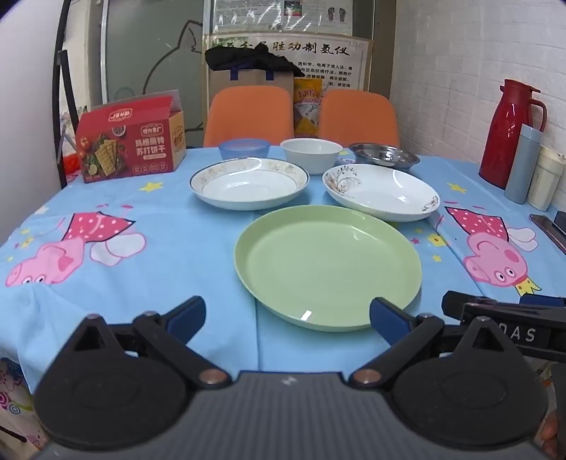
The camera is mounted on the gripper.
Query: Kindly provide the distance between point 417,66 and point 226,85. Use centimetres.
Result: 96.1 cm
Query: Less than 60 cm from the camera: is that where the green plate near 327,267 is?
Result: Yes
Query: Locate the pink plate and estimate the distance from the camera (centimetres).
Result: Not in view
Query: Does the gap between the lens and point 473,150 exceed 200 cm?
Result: No
